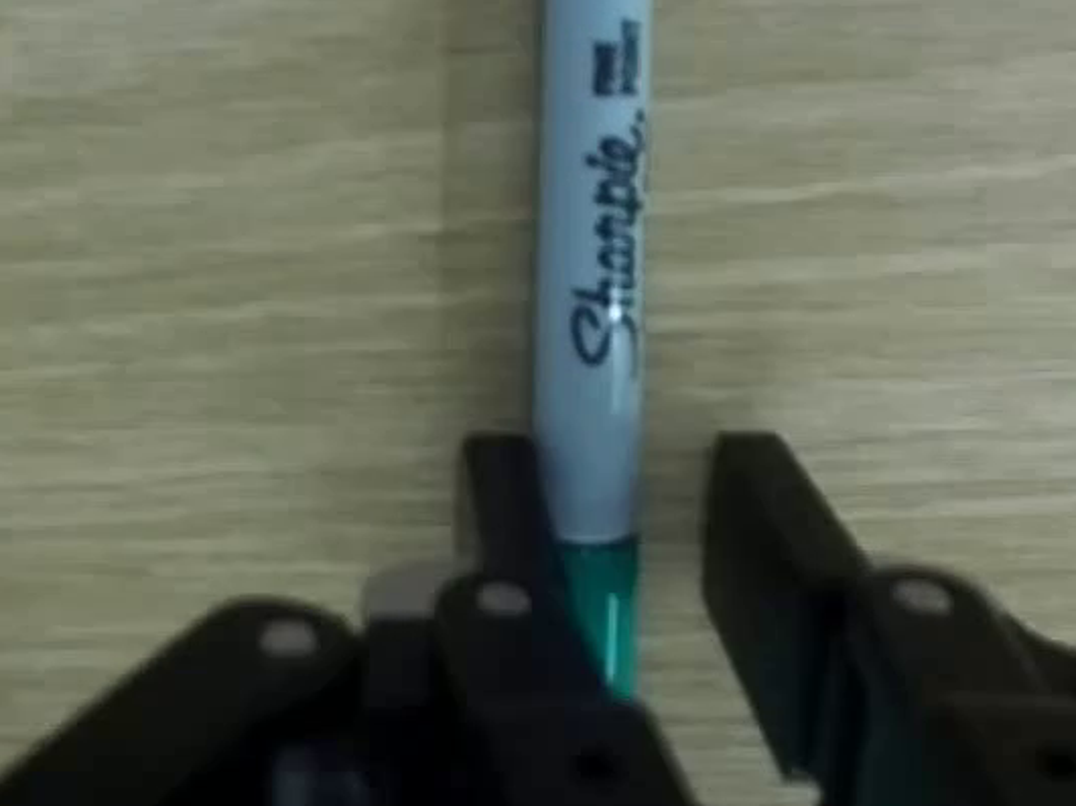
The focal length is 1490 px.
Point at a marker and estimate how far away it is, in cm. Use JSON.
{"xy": [597, 145], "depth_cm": 16.0}
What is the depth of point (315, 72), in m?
0.166
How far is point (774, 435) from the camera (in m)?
0.164
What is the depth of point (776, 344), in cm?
17.1
